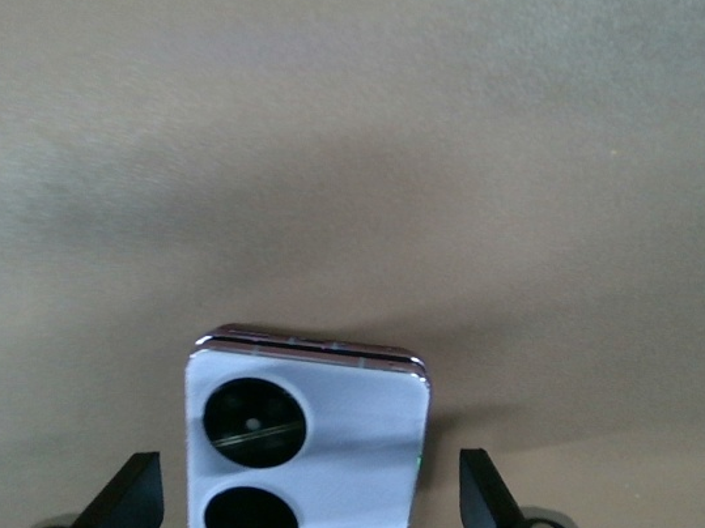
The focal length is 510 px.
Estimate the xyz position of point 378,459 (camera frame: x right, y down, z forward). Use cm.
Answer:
(0.8, 6.1, 15.6)

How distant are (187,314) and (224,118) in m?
0.063

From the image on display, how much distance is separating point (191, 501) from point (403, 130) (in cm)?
13.8

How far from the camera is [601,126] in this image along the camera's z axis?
14.0 cm

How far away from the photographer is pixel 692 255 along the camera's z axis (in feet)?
0.487

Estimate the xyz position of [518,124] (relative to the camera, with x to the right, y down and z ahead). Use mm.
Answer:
(46, -39, 141)

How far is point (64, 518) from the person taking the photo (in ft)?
0.624

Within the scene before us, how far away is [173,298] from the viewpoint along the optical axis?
0.533ft

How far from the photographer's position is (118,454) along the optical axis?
0.181m

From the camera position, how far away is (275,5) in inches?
5.38

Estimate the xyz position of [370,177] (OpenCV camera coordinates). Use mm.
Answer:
(5, -25, 148)

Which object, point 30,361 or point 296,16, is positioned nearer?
point 296,16

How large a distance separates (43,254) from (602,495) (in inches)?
8.05

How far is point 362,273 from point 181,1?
0.301 feet

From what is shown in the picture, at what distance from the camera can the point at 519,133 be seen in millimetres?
142

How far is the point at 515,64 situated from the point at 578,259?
5.9 centimetres

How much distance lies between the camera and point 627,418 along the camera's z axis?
16.5 cm

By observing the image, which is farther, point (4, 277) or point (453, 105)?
point (4, 277)

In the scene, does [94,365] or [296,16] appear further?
[94,365]

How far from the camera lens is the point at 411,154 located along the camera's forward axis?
145 millimetres
